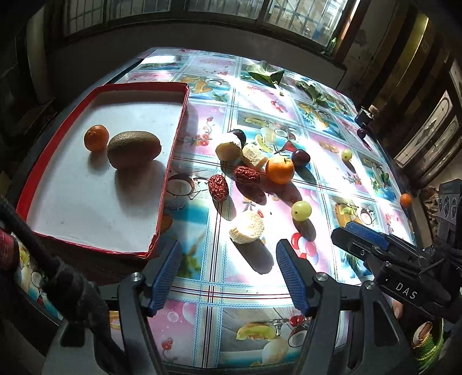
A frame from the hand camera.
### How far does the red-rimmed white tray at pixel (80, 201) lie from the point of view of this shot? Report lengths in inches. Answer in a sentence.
From the viewpoint of this photo, the red-rimmed white tray at pixel (80, 201) is 5.8 inches away.

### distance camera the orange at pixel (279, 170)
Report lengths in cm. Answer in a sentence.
From the viewpoint of this photo, the orange at pixel (279, 170) is 19.9 centimeters away.

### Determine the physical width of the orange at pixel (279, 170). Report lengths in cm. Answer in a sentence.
The orange at pixel (279, 170) is approximately 3.5 centimeters in width.

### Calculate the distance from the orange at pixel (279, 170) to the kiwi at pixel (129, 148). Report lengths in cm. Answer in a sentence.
The direct distance between the orange at pixel (279, 170) and the kiwi at pixel (129, 148) works out to 16.6 centimeters.

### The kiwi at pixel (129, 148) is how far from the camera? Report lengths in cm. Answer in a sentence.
Measured from the camera, the kiwi at pixel (129, 148) is 15.4 centimeters away.

